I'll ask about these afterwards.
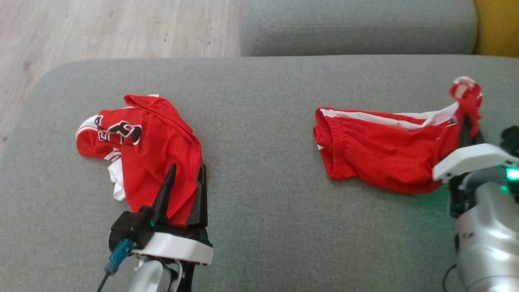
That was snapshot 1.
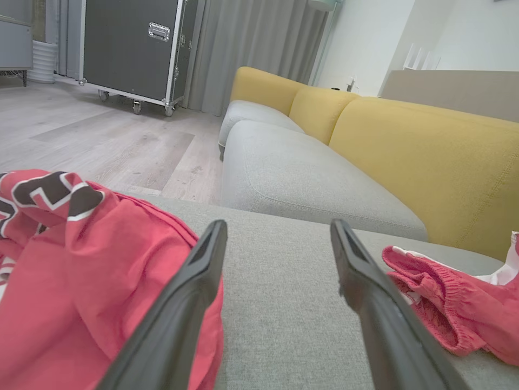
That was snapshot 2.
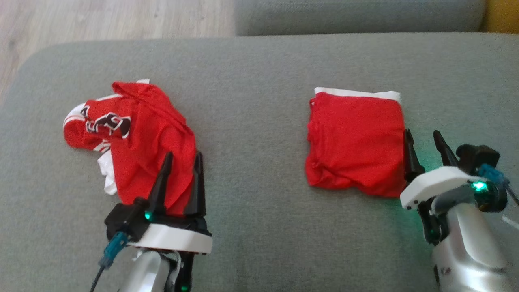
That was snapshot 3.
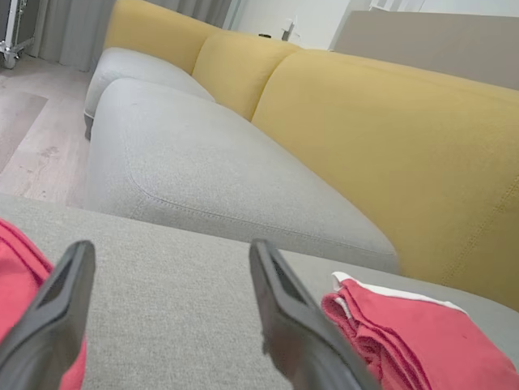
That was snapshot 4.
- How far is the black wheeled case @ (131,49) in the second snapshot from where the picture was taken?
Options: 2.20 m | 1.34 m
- 2.20 m
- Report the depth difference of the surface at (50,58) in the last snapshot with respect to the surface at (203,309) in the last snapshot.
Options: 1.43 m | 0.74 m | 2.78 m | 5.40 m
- 2.78 m
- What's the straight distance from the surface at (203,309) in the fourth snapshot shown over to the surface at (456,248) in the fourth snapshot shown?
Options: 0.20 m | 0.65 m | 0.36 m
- 0.65 m
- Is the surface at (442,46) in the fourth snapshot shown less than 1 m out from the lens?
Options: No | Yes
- No
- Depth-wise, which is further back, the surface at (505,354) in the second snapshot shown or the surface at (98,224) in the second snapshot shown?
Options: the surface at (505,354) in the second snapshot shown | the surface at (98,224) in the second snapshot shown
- the surface at (505,354) in the second snapshot shown
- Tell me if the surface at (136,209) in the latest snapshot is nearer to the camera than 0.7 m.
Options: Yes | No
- Yes
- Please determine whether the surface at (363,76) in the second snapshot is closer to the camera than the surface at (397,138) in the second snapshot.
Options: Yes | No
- No
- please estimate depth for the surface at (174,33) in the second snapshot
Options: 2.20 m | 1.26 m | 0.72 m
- 2.20 m
